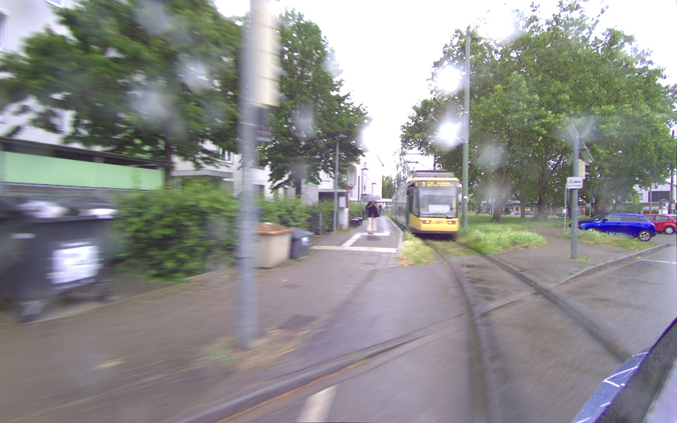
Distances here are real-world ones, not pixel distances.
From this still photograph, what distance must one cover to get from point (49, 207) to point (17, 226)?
1.26 feet

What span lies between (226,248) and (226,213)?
0.79 metres

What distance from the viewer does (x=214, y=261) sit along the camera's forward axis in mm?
7180

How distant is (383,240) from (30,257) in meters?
10.8

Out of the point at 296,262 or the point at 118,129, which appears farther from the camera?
the point at 118,129

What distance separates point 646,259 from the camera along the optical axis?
36.8 feet

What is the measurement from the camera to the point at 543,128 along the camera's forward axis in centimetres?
2040

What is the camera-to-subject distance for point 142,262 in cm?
669

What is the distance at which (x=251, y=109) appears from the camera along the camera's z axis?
11.5ft

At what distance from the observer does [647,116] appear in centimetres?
2010

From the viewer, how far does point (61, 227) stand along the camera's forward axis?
4.30 meters

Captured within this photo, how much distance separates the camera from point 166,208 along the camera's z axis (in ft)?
21.2

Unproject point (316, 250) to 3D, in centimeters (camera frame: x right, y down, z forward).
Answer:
(-56, 129, 1101)

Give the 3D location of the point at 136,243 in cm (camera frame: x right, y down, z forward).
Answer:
(-364, 64, 646)

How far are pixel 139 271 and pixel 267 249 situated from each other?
2471 millimetres

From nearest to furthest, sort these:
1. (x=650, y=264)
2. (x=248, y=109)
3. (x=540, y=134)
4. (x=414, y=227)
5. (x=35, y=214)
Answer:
1. (x=248, y=109)
2. (x=35, y=214)
3. (x=650, y=264)
4. (x=414, y=227)
5. (x=540, y=134)

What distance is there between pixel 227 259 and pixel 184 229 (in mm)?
1214

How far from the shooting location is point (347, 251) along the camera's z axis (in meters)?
10.6

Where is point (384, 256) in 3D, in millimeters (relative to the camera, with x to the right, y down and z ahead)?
(1423, 1318, 9889)

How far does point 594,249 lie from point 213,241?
43.9 ft

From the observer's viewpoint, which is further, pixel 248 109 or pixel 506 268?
pixel 506 268

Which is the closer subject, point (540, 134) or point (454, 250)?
point (454, 250)

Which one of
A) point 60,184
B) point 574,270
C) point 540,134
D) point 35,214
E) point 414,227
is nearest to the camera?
point 35,214
